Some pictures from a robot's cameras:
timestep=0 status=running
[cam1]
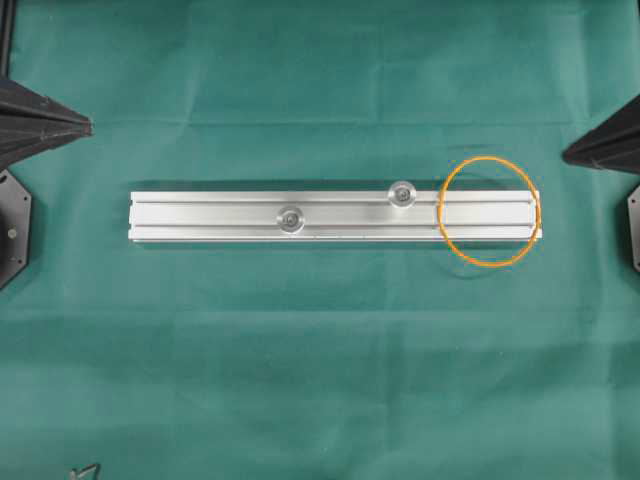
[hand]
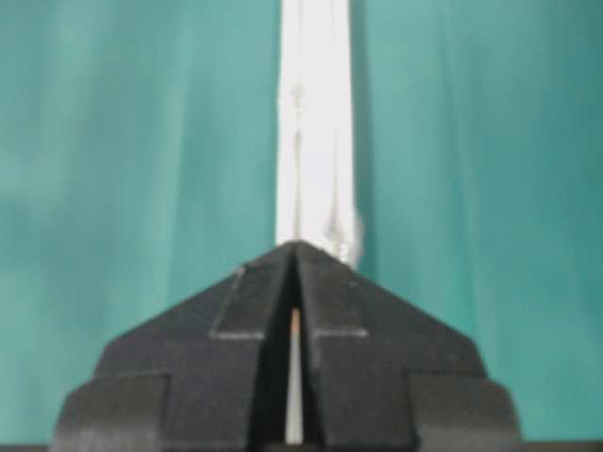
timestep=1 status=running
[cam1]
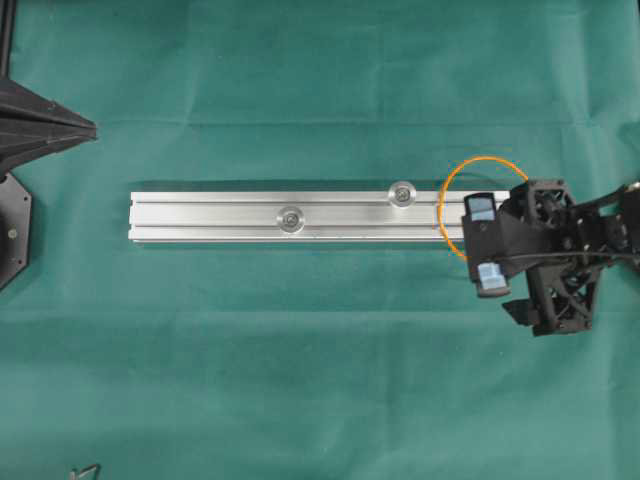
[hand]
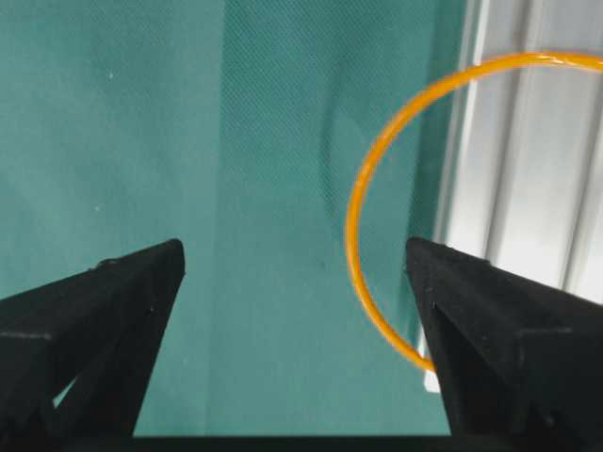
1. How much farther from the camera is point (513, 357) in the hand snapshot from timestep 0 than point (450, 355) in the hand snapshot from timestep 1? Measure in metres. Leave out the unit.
0.349
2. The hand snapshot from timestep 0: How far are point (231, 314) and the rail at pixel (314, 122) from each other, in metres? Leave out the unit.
0.421
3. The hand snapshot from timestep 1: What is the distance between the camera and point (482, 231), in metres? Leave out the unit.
0.230
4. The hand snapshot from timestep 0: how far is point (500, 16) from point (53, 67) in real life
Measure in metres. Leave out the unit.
0.415
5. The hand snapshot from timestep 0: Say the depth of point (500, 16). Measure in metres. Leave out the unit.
0.579
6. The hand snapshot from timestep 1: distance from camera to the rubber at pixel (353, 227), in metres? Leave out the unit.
0.246
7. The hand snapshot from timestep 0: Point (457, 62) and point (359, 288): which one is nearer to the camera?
point (359, 288)
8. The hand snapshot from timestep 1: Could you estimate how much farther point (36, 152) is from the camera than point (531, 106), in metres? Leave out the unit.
0.040
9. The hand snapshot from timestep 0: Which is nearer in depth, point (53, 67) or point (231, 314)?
point (231, 314)
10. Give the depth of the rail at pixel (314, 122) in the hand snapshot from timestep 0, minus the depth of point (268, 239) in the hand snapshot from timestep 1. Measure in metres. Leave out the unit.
0.242
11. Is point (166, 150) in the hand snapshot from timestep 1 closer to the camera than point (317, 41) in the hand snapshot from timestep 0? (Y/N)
Y
